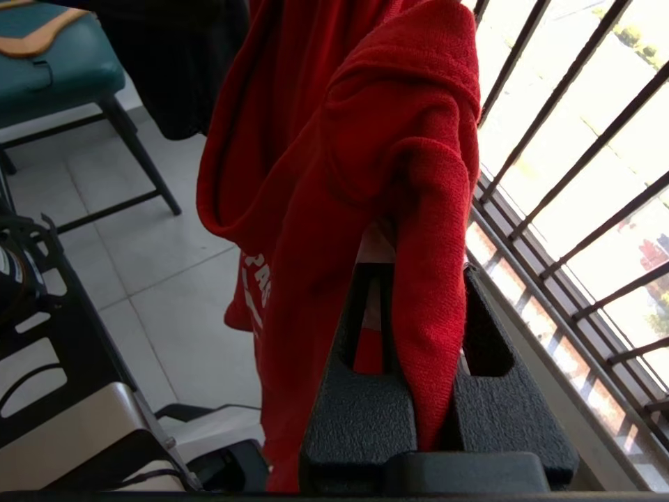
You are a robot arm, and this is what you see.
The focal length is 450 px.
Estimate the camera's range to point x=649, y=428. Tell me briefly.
Depth: 37.1 in.

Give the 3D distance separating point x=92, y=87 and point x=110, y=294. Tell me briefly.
Close to 25.3 in.

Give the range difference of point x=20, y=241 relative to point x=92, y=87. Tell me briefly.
Roughly -17.5 in.

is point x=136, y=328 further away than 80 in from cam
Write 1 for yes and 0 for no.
0

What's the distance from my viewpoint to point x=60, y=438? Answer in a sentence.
It's roughly 17.2 in from the lens.

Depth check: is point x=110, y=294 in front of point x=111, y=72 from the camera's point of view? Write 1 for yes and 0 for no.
0

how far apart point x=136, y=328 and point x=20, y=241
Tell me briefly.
About 34.4 in, straight-line.

